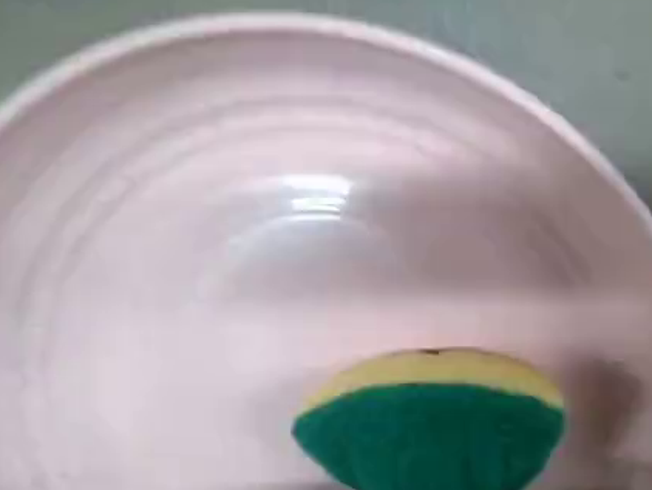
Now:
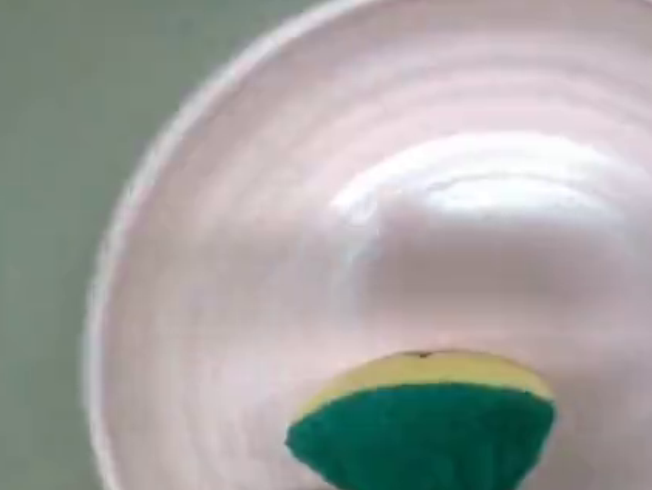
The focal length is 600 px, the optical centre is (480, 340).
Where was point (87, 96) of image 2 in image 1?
out of view
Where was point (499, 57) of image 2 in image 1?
[331, 103]
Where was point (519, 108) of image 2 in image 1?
[353, 154]
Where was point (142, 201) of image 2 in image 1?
out of view
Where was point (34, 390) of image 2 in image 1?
out of view
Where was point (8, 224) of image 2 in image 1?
out of view
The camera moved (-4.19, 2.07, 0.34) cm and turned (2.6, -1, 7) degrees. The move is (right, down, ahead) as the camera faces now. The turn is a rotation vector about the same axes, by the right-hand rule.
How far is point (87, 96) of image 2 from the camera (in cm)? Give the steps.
Same point in image 1: out of view, so can't triangulate
Depth by eye ≈ 14.6 cm
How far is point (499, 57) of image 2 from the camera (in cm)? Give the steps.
Same point in image 1: (331, 103)
Lens distortion: small
Corrected for the turn = (331, 103) rotated by (-2.6, 1, -7) degrees = (319, 154)
Disparity in x = 319 − 499 = -180 px
Pixels from centre = 319 − 480 = -161 px
Depth = (focal length × move right − pixels from centre × move ahead) ÷ disparity = (600 × (-4.19) − (-161) × 0.34) ÷ (-180) = (-2514 − (-54.74)) ÷ (-180) = -2459.26 ÷ (-180) = 13.7 cm
